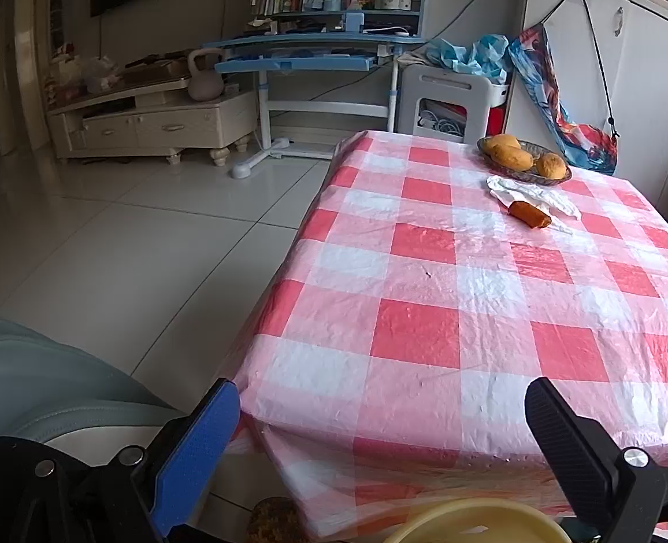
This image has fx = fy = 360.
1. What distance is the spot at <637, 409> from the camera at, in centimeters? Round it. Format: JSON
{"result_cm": 16}
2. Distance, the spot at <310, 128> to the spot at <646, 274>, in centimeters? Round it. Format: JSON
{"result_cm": 164}
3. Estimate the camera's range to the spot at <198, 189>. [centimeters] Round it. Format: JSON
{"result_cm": 137}
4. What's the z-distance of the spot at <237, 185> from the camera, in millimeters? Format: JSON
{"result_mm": 1384}
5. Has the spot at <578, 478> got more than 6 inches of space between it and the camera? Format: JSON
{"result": false}
